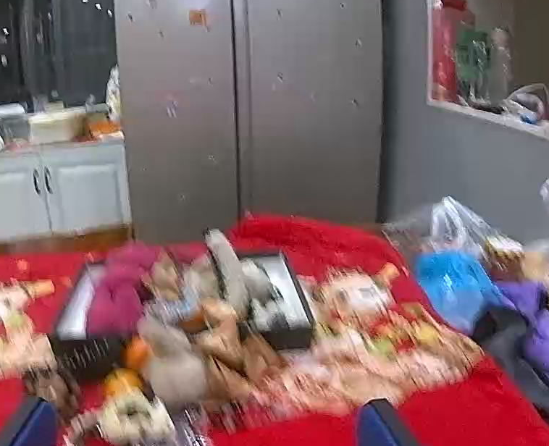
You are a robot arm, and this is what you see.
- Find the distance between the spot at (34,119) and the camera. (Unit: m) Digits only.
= 1.85
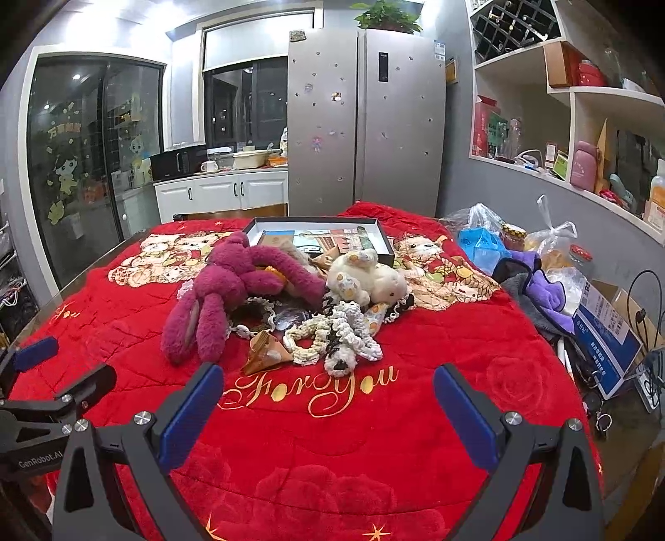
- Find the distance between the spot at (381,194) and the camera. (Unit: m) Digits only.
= 1.40
